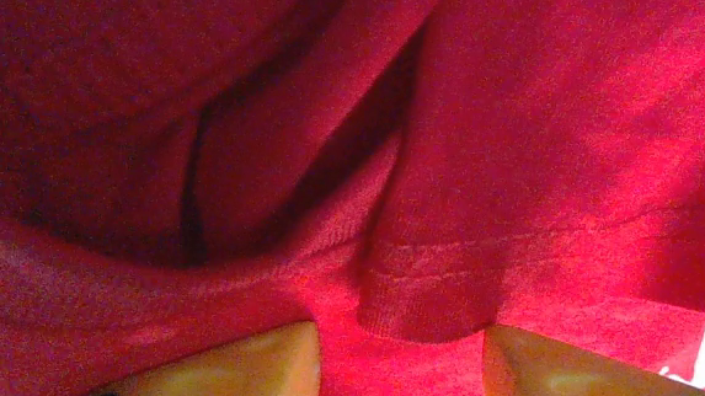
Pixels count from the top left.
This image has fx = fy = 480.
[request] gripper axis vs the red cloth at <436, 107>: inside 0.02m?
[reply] no
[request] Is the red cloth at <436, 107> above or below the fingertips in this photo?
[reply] above
